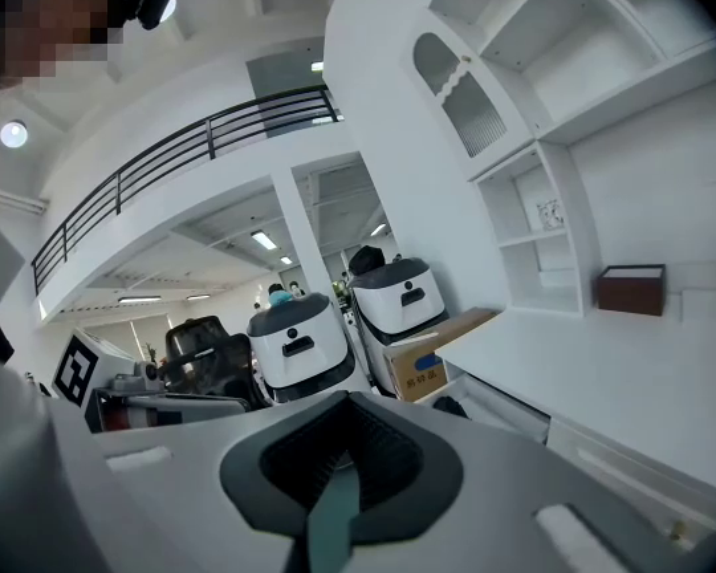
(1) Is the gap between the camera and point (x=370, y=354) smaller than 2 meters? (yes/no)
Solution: yes
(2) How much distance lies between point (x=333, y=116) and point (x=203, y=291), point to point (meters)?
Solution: 4.62
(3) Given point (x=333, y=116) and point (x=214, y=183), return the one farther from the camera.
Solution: point (x=333, y=116)
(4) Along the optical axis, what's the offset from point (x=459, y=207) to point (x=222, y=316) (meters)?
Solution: 3.43
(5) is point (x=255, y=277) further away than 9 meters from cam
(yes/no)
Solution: no
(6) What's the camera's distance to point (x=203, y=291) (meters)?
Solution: 4.17
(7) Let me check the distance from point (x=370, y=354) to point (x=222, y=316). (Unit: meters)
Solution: 4.70
